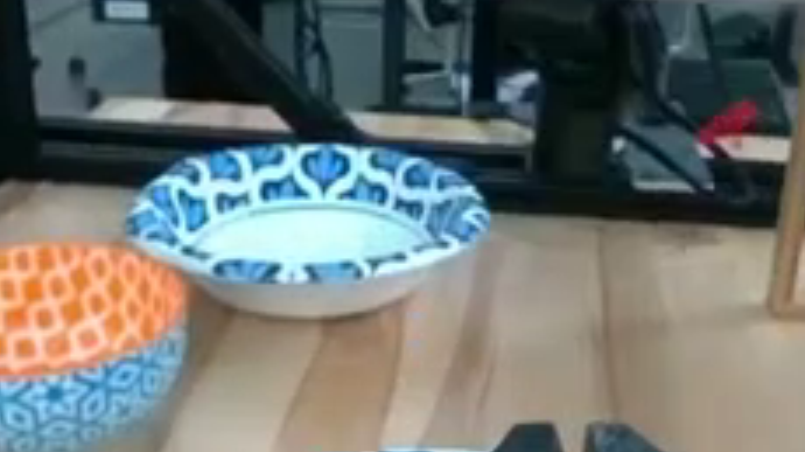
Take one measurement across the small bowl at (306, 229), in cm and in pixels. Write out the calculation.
Physical size ≈ 17.6 cm
Opposite edges: (127, 231), (484, 231)
Size in the image = 484 − 127 = 357 px
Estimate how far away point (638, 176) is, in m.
0.72
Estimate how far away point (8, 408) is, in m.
0.40
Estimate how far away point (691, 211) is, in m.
0.71
